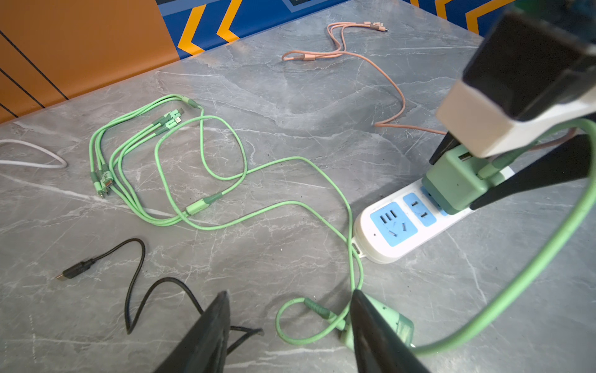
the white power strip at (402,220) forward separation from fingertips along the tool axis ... 0.104 meters.
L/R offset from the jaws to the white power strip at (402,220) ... 0.108 meters to the right.
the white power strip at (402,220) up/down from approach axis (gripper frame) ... 0.035 meters down.
